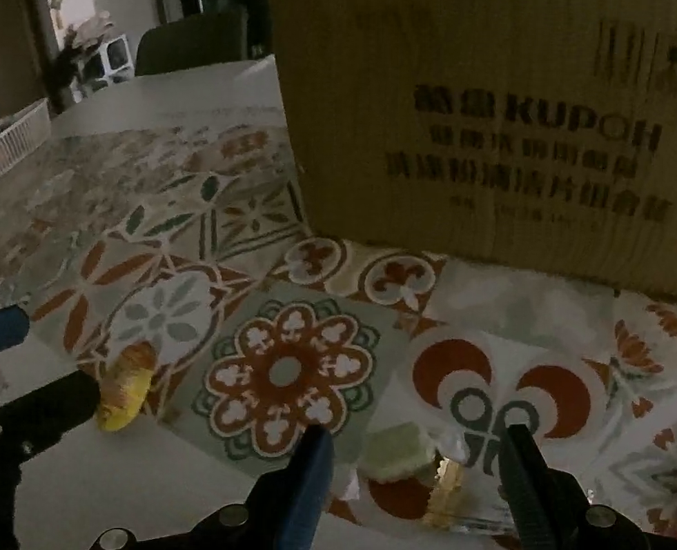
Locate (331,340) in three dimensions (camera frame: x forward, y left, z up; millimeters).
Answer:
(191, 3, -29)

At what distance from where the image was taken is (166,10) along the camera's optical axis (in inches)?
61.27

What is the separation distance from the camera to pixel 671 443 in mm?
120

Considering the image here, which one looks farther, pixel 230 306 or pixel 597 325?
pixel 230 306

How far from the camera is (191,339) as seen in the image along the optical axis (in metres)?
0.207

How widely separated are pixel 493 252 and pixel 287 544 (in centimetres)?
17.0

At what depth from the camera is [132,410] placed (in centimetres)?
16.6

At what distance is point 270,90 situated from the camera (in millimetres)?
509

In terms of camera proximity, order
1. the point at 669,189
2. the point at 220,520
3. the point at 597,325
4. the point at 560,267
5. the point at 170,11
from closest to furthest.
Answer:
1. the point at 220,520
2. the point at 669,189
3. the point at 597,325
4. the point at 560,267
5. the point at 170,11

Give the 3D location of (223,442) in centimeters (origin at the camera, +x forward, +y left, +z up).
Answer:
(16.1, 4.9, -6.6)

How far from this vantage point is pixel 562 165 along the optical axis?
154mm

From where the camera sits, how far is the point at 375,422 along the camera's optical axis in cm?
15.7

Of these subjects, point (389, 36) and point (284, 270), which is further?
point (284, 270)

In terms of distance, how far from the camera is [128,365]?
177 mm

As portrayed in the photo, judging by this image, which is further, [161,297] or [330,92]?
[161,297]

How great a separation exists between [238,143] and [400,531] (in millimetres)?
357

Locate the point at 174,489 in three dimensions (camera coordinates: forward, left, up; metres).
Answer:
(0.148, 0.070, -0.083)

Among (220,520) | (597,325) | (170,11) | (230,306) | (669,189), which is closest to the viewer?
(220,520)

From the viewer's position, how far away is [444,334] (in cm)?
18.3

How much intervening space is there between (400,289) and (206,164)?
24.3 centimetres

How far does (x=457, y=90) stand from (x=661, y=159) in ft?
0.286

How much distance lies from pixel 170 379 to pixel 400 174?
0.145 metres

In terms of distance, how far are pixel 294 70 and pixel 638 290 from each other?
0.649 ft
